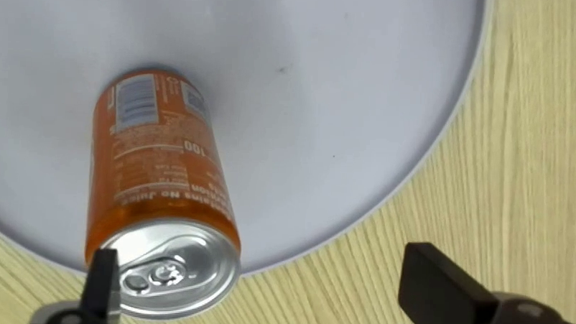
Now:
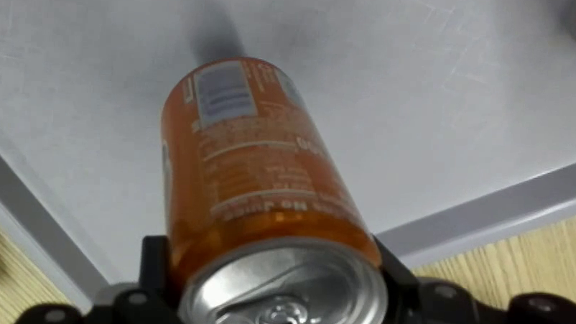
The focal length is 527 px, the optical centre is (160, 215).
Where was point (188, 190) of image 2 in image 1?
moved
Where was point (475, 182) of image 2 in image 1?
out of view
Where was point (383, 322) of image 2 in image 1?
on the gripper
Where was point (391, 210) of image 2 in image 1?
out of view
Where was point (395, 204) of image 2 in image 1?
out of view
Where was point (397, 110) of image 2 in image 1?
out of view
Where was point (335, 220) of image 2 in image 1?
moved
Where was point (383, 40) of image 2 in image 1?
out of view
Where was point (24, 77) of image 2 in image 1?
out of view
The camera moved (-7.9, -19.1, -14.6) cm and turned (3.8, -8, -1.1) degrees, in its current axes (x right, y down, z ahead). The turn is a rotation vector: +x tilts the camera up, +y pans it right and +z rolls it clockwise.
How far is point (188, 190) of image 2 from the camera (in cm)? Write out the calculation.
In image 1: it moved, so can't triangulate
Depth by eye ≈ 14.3 cm
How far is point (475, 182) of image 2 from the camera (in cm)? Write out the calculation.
In image 1: out of view, so can't triangulate
Depth by eye ≈ 27.5 cm
